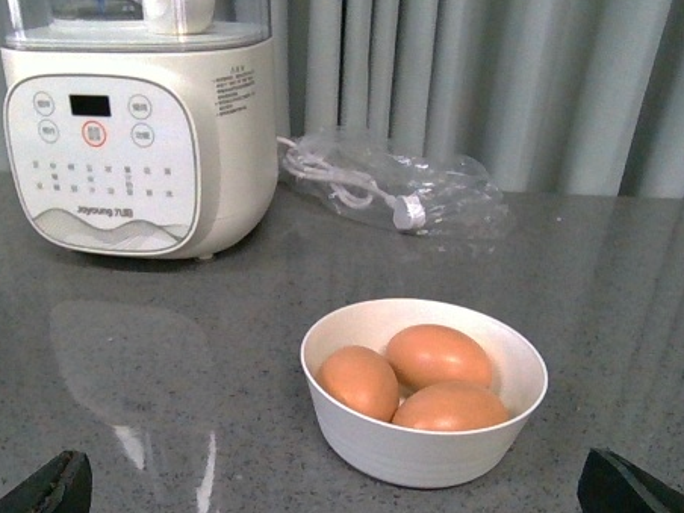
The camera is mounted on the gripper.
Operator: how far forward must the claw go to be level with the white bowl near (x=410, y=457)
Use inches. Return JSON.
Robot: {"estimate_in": 4.9}
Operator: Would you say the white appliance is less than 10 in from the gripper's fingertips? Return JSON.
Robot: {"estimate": false}
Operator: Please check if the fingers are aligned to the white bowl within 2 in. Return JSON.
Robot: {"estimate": false}
